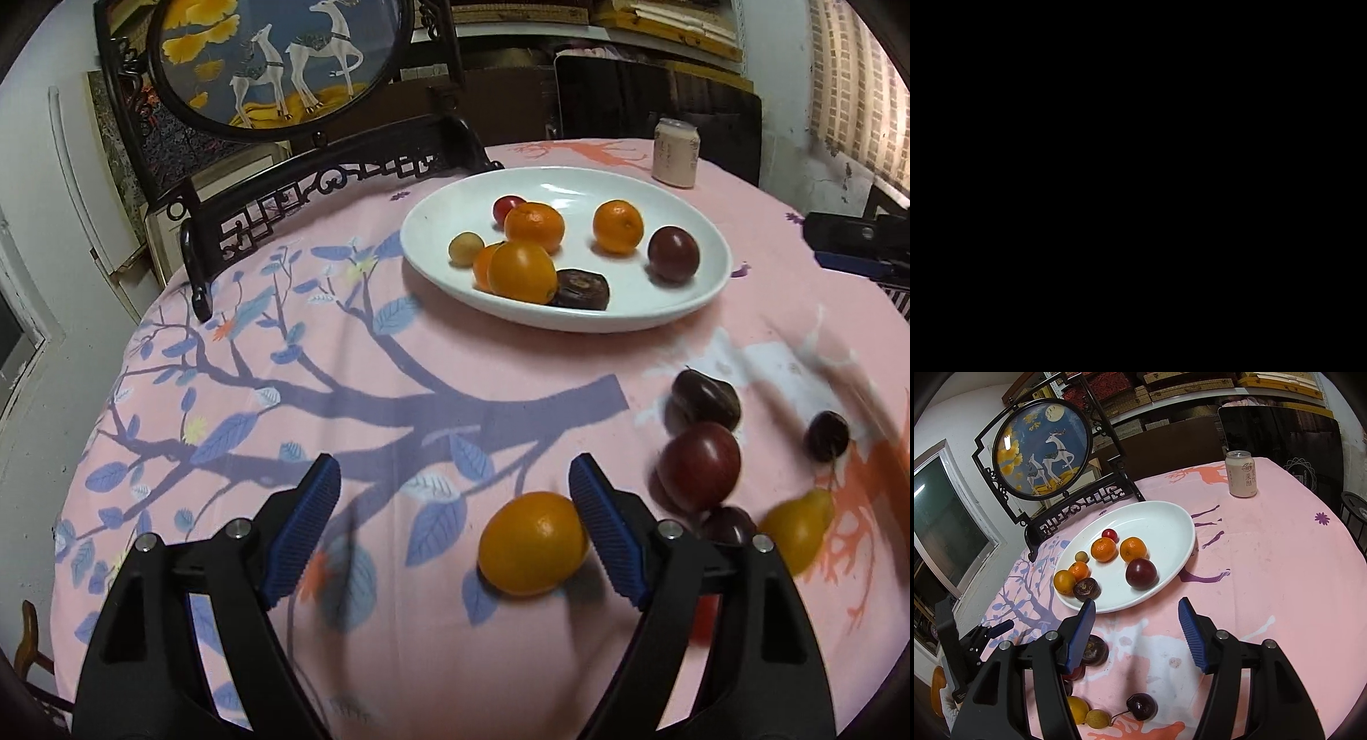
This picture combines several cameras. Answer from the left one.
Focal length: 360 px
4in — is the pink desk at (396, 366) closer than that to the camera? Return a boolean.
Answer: false
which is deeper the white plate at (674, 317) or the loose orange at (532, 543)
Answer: The white plate, by depth.
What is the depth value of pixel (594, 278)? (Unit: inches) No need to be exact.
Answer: 8in, roughly.
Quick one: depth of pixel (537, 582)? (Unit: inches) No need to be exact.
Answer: Its depth is about 4in.
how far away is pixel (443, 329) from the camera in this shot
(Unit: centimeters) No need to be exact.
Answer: The camera is 22cm from pixel (443, 329).
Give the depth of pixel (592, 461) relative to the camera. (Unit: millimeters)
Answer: Depth: 106mm.
